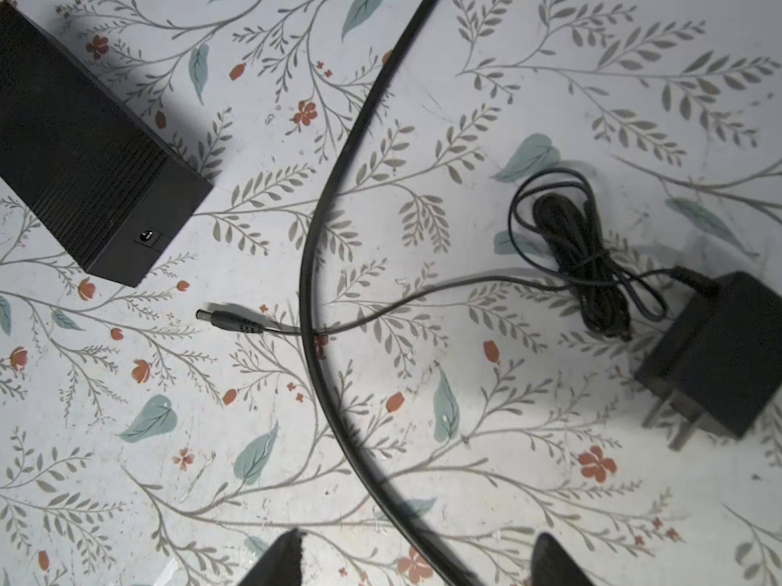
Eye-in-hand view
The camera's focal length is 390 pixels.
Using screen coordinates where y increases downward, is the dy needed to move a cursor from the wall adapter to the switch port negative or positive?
negative

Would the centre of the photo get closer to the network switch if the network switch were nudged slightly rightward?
yes

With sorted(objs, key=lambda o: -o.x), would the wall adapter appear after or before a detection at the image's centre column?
before

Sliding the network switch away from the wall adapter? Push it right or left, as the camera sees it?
left

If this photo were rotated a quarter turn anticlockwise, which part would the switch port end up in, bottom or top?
bottom

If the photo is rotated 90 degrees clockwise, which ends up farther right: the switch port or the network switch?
the network switch

